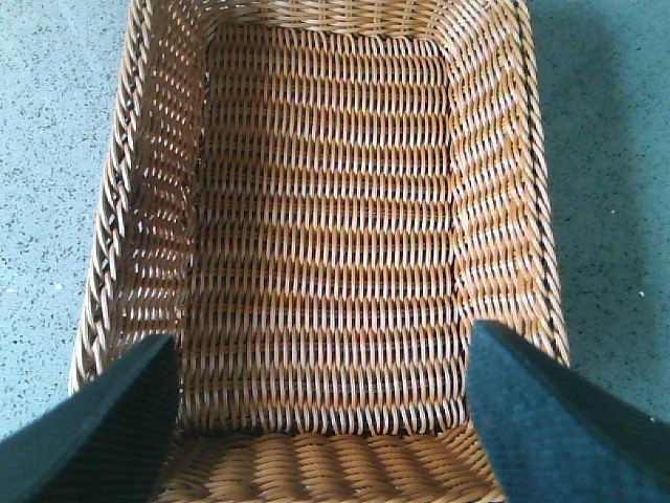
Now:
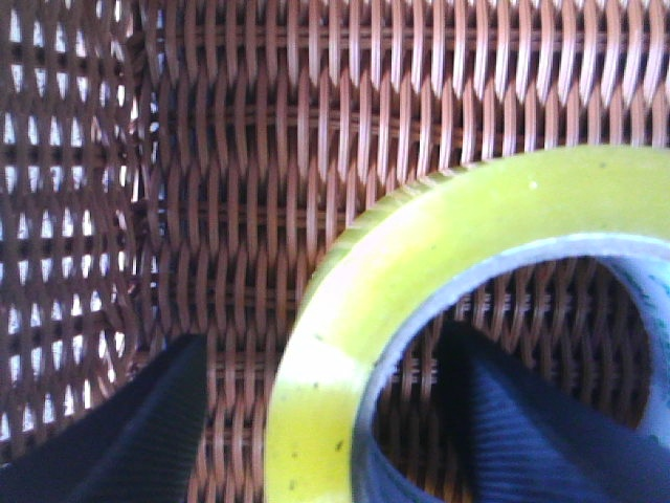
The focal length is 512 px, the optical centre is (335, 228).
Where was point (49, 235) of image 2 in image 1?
[171, 149]
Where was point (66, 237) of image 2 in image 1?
[175, 153]
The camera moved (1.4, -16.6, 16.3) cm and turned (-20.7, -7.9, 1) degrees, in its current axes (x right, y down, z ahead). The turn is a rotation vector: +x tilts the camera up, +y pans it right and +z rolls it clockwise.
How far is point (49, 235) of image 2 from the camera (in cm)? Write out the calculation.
In image 1: (171, 149)
Lens distortion: small
Corrected for the turn = (171, 149) rotated by (20.7, 7.9, -1) degrees = (228, -52)
Disparity in y = -52 - 235 = -287 px
Pixels from centre = -52 - 228 = -280 px
Depth = (focal length · move down - pixels from centre · move ahead) / disparity = (512 · (-16.6) - (-280) · 16.3) / (-287) = (-8499.2 - (-4564)) / (-287) = -3935.2 / (-287) = 13.7 cm
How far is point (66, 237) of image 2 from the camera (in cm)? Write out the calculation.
In image 1: (175, 153)
Lens distortion: small
Corrected for the turn = (175, 153) rotated by (20.7, 7.9, -1) degrees = (232, -47)
Disparity in y = -47 - 237 = -284 px
Pixels from centre = -47 - 228 = -275 px
Depth = (focal length · move down - pixels from centre · move ahead) / disparity = (512 · (-16.6) - (-275) · 16.3) / (-284) = (-8499.2 - (-4482.5)) / (-284) = -4016.7 / (-284) = 14.1 cm
